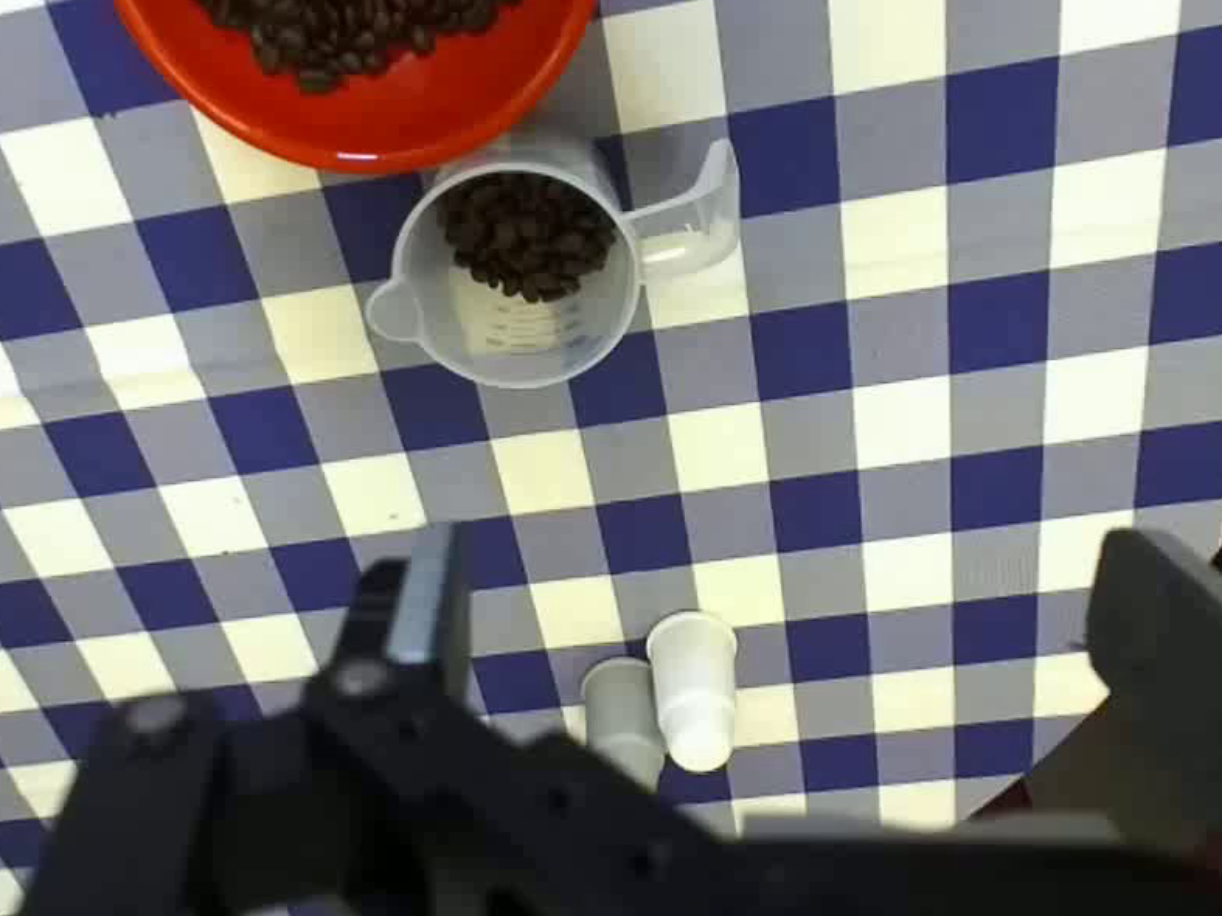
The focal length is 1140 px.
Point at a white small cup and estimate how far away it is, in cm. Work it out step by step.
Position in the image: (688, 646)
Endpoints: (691, 610), (691, 770)
Size in the image = 770 - 610 = 160 px
True size: about 7.8 cm
Distance from the camera = focal length * true size / size in the image = 1140 * 7.8 / 160 = 55.6 cm
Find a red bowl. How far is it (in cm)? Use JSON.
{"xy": [406, 118], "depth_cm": 41.4}
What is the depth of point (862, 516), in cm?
54.5
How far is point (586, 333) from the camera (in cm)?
42.8
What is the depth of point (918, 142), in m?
0.446
